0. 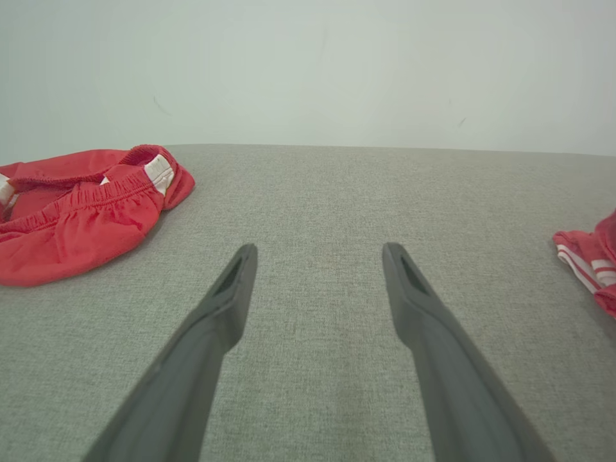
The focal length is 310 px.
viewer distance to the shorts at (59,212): 0.264 m
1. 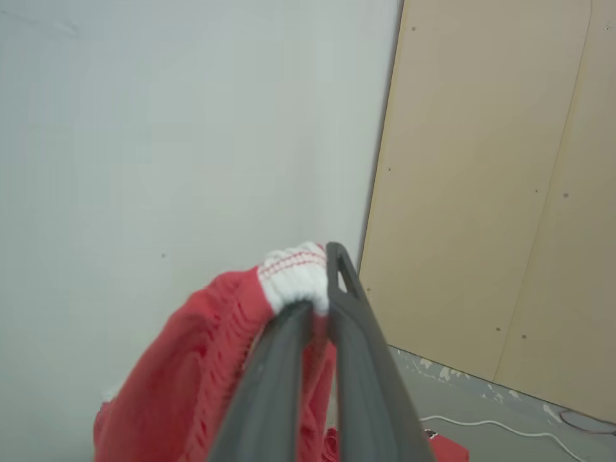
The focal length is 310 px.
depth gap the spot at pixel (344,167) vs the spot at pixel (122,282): 0.537 m
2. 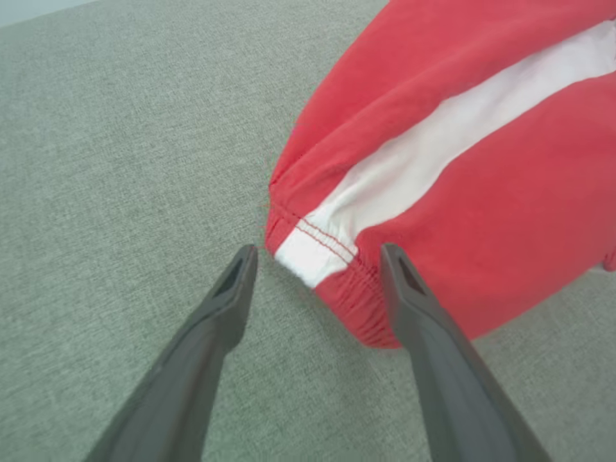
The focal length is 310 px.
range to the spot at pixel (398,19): 0.165 m
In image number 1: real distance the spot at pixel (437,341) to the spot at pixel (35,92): 1.269 m
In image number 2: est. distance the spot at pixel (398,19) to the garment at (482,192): 0.105 m
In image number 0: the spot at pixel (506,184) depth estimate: 0.341 m
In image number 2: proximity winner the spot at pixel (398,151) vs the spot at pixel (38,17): the spot at pixel (398,151)
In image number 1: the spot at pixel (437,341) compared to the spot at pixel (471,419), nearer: the spot at pixel (471,419)
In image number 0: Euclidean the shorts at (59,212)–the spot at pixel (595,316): 0.419 m
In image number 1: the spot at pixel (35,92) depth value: 0.363 m
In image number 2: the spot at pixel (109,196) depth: 0.154 m
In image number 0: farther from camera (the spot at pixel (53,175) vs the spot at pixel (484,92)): the spot at pixel (484,92)
